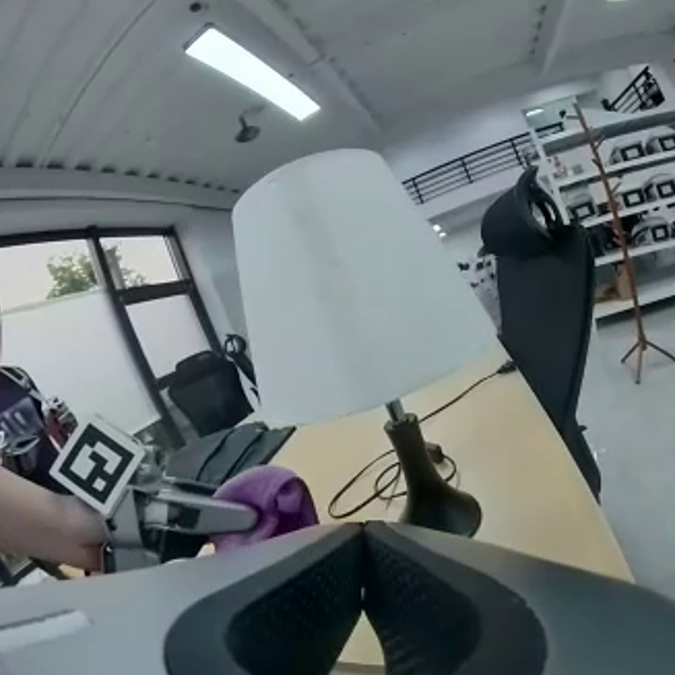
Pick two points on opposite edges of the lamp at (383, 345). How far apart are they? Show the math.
True size ≈ 16.7 cm
Edge pixels: (257, 365), (492, 328)
Apparent size = sqrt((492 - 257)^2 + (365 - 328)^2) = 238 px
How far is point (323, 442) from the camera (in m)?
0.680
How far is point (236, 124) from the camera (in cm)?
219.1
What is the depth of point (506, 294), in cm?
82.8
